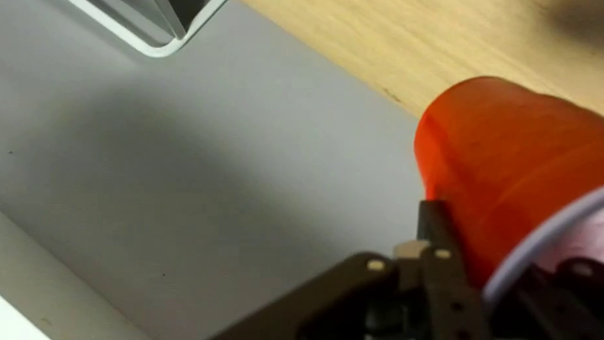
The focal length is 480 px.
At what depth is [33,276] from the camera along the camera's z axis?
84.0 centimetres

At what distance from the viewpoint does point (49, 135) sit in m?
1.098

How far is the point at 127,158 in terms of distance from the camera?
1033mm

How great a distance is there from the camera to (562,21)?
0.308m

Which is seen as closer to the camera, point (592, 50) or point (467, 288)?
point (467, 288)

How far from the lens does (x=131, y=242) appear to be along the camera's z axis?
978 millimetres

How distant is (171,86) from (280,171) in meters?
0.313

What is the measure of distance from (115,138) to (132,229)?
0.664 ft

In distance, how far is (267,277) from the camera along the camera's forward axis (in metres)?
0.885

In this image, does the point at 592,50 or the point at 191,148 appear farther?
the point at 191,148

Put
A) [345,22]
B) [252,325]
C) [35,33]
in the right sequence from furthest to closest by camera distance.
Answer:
[35,33] > [345,22] > [252,325]

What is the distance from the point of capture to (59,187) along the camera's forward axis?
105.3 centimetres

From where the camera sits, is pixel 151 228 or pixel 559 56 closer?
pixel 559 56

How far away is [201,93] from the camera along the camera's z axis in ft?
3.359

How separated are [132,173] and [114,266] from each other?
18.8 cm

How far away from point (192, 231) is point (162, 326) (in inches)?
7.23

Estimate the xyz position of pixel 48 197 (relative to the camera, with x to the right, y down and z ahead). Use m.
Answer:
(-0.521, 0.059, 1.052)

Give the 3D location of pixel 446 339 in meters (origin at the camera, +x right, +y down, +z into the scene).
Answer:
(0.026, 0.031, 0.084)

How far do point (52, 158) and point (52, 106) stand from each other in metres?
0.120

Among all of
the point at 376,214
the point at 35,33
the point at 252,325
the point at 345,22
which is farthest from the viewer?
the point at 35,33

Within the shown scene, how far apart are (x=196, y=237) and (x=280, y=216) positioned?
0.171m

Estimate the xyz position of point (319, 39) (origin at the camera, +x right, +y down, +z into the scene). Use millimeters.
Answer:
(21, -149, 561)

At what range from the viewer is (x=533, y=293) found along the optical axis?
98 millimetres
